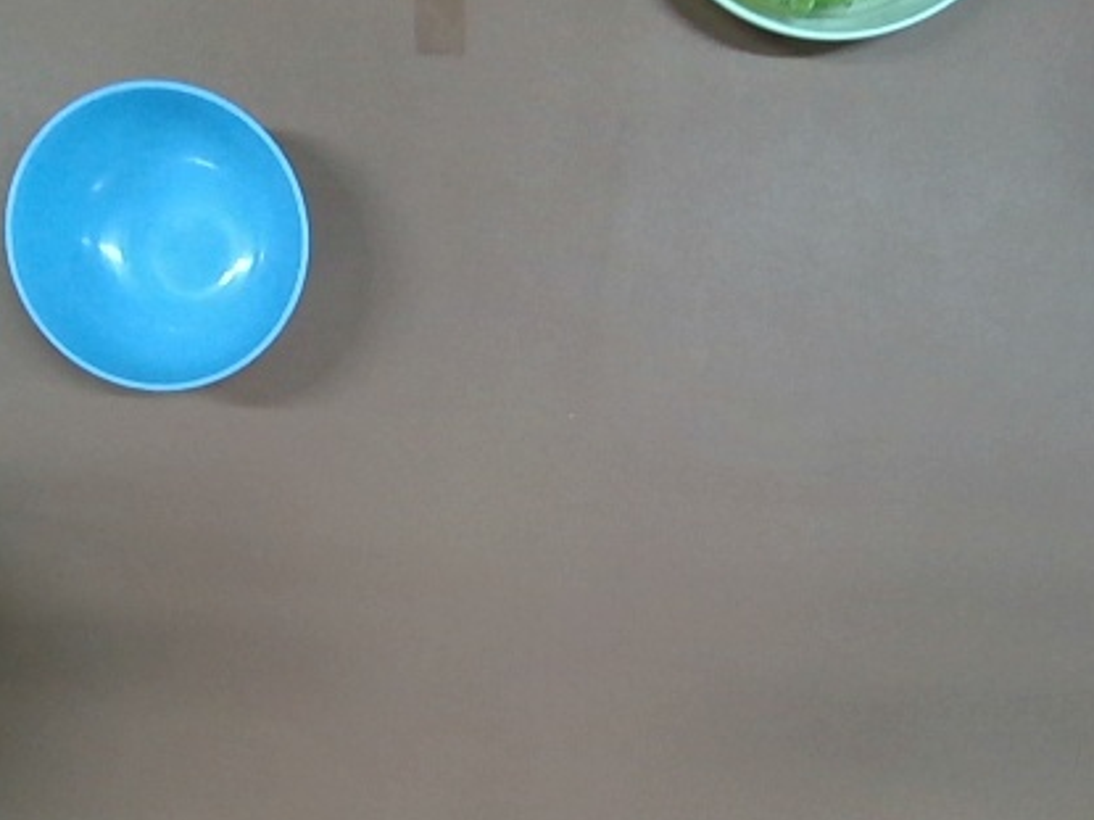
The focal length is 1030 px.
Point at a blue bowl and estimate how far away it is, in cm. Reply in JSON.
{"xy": [159, 212], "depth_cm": 49.5}
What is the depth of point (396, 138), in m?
0.500
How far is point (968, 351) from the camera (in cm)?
51.9
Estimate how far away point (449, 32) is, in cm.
49.1
